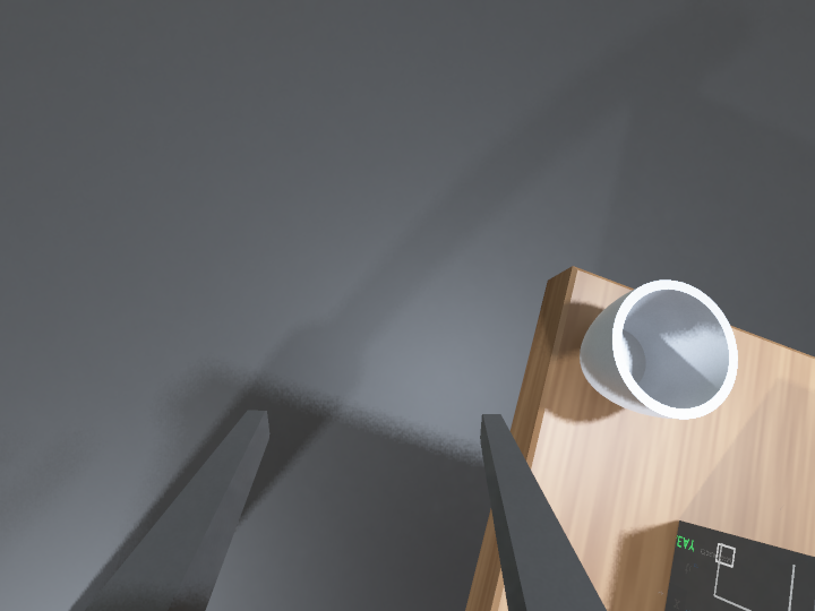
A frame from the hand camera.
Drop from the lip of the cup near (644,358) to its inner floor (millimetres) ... 38 mm
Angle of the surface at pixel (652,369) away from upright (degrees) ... 23 degrees
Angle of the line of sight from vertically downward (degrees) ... 16 degrees
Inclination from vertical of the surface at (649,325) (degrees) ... 18 degrees
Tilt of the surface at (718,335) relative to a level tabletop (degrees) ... 87 degrees
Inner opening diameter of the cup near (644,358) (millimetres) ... 45 mm
